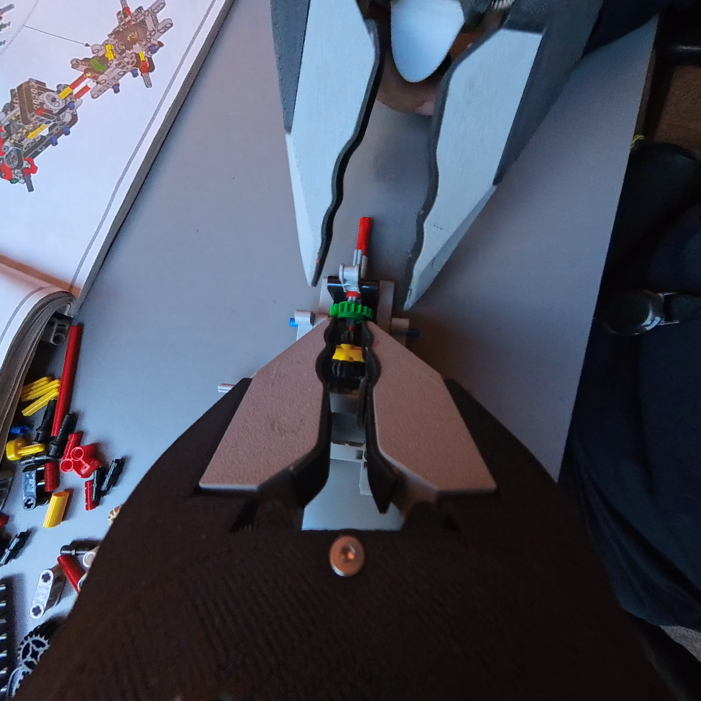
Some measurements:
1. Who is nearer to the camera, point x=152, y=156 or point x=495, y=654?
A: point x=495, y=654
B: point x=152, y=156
A
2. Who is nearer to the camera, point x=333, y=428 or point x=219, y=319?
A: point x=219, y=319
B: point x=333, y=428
B
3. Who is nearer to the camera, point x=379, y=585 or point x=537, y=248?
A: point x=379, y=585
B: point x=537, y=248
A
